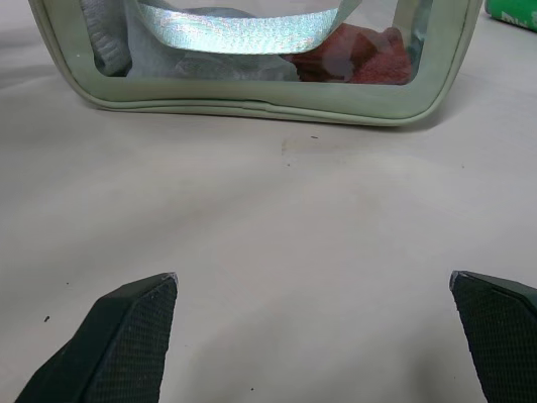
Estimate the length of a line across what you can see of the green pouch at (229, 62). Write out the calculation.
Physical size ≈ 24.3 cm
Edge pixels: (56, 62), (460, 62)
Size in pixels = 460 - 56 = 404 px
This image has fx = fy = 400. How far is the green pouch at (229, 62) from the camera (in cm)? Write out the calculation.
Depth = focal length · physical size / size in pixels = 400 · 24.3 / 404 = 24.1 cm
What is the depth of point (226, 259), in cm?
17.8
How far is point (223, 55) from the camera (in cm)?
23.0
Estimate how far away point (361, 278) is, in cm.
16.9
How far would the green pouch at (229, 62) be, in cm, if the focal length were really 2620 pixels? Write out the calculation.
Depth = focal length · physical size / size in pixels = 2620 · 24.3 / 404 = 157.6 cm
